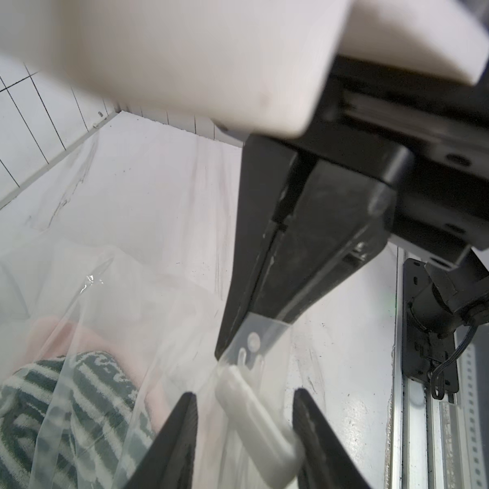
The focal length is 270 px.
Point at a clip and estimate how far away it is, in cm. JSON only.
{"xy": [252, 419], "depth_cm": 8.3}
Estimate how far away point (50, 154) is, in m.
0.587
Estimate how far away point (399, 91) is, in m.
0.070
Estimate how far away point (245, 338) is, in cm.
9.8
